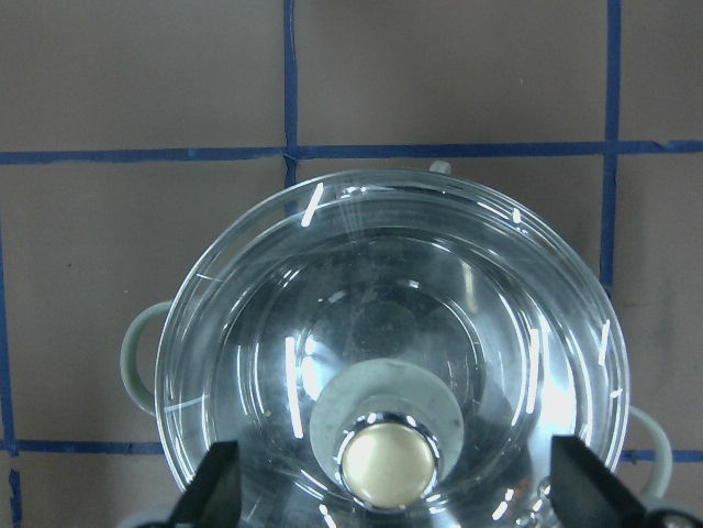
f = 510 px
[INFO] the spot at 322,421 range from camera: 0.222 meters
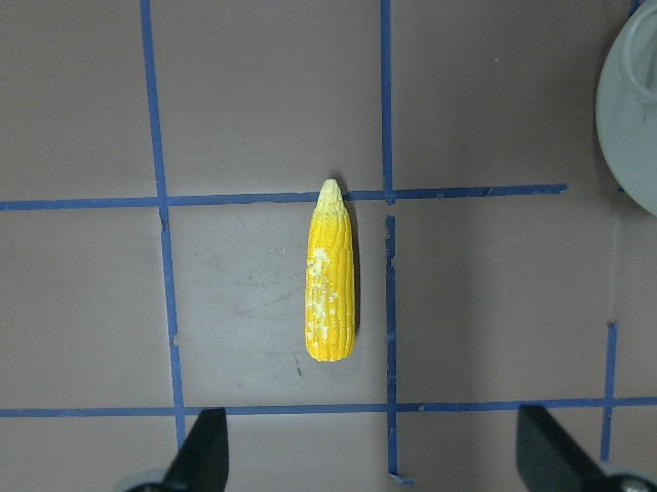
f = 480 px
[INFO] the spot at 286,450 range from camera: 0.560 meters
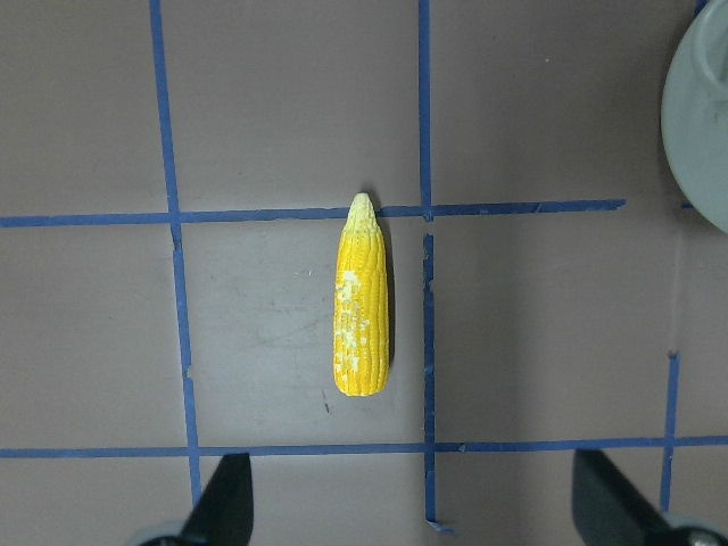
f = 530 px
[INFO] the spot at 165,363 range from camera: 0.531 meters
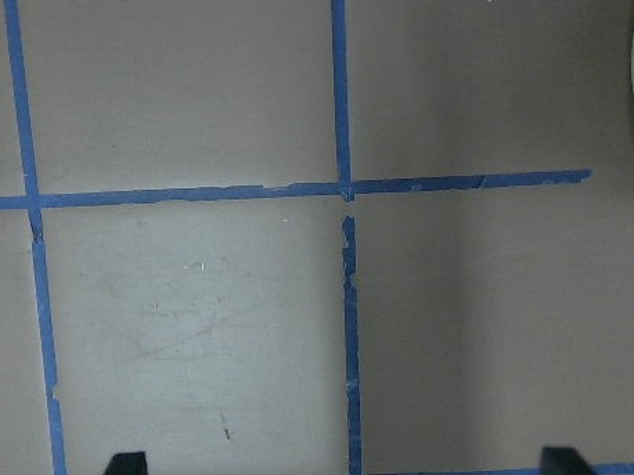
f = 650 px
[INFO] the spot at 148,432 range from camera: 0.524 meters
